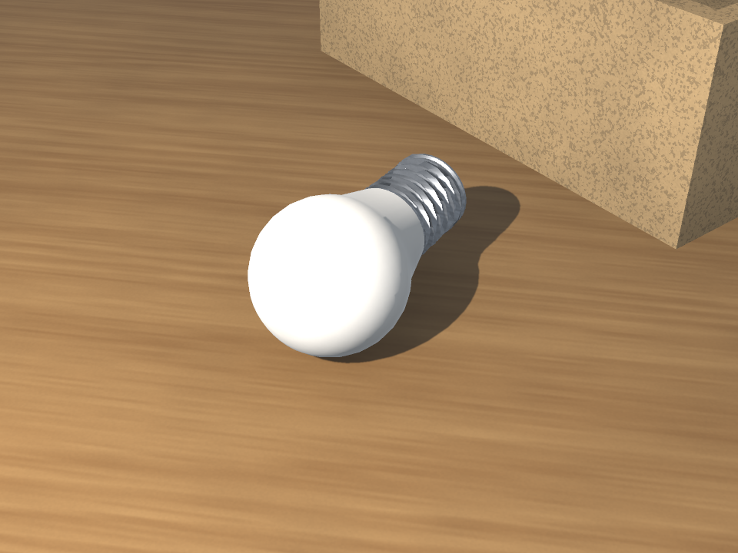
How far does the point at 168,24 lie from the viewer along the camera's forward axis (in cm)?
47.6

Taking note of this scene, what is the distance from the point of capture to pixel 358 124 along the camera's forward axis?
1.287ft

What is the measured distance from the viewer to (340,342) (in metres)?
0.26

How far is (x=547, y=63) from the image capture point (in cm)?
33.7

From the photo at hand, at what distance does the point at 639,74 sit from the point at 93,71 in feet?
0.79

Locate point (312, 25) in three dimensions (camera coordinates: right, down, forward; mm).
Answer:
(-27, -119, 475)

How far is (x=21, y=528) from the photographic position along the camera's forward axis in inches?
9.02

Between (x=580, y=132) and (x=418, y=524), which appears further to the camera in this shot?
(x=580, y=132)

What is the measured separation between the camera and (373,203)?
27.1 centimetres

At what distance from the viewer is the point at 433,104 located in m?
0.40

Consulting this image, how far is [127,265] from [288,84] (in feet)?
0.46

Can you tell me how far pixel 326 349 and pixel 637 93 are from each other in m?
0.13

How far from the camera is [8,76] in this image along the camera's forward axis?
43.0 cm

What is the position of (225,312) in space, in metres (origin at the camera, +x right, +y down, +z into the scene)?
(-0.042, 0.011, 0.295)

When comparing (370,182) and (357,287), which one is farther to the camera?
(370,182)

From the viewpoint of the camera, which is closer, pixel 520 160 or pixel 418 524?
pixel 418 524
